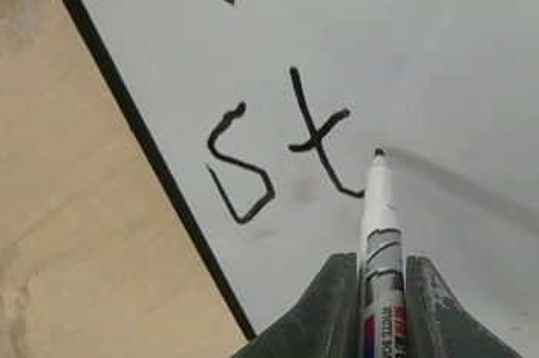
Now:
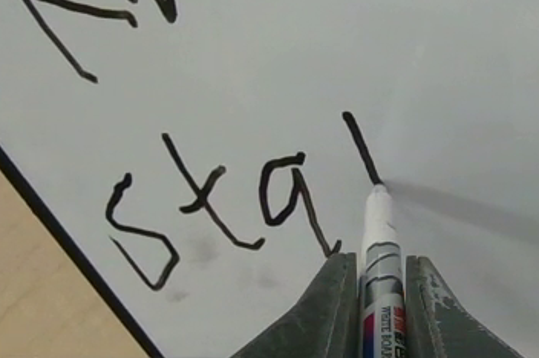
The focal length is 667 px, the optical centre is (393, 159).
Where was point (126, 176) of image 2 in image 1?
[239, 105]
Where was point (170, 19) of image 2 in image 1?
out of view
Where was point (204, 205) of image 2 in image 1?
[316, 146]
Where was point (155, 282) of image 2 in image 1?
[242, 215]
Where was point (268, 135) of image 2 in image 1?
[406, 85]
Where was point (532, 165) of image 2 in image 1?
out of view
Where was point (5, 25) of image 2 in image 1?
out of view
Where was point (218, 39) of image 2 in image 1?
out of view
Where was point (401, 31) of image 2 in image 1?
out of view
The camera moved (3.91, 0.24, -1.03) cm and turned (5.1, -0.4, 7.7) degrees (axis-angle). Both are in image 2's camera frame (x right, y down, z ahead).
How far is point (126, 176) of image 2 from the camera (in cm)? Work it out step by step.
Match in image 1: (239, 105)
Lens distortion: small
With the camera's turn undone = (239, 105) rotated by (-5.1, 0.4, -7.7) degrees = (242, 185)
Parallax in x = 242 - 126 = 116 px
Pixels from centre = 242 - 393 = -151 px
Depth = (focal length * move right - pixels from centre * move ahead) / parallax = (667 * 3.91 - (-151) * (-1.03)) / 116 = (2607.97 - 155.53) / 116 = 2452.44 / 116 = 21.1 cm
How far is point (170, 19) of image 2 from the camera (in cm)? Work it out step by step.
Match in image 1: out of view, so can't triangulate
Estimated depth: about 17.3 cm
